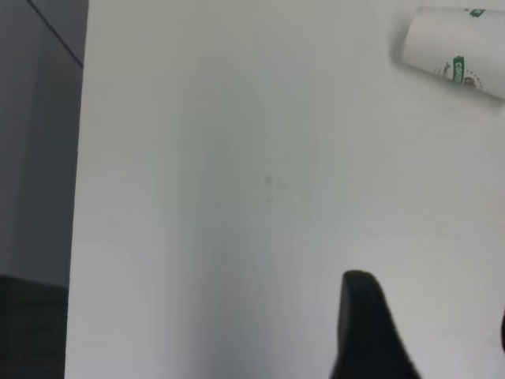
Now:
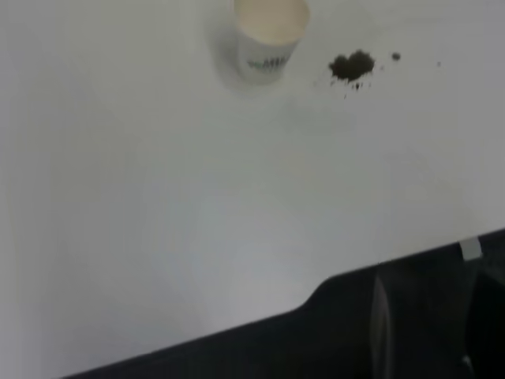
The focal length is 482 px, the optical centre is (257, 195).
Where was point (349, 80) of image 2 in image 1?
out of view
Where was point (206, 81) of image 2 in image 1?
[407, 98]
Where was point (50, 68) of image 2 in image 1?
[240, 64]
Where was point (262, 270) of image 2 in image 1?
[440, 340]
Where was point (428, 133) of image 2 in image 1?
out of view
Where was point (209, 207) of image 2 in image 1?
[386, 248]
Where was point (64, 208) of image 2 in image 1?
[228, 217]
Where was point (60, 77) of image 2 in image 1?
[247, 75]
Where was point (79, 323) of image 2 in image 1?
[223, 347]
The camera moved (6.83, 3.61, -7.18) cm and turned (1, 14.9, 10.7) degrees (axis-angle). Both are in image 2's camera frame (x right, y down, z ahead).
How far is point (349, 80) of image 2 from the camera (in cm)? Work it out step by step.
Same point in image 1: out of view, so can't triangulate
Depth ~ 66.4 cm
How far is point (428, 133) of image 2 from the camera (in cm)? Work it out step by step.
Same point in image 1: out of view, so can't triangulate
Depth ~ 65.1 cm
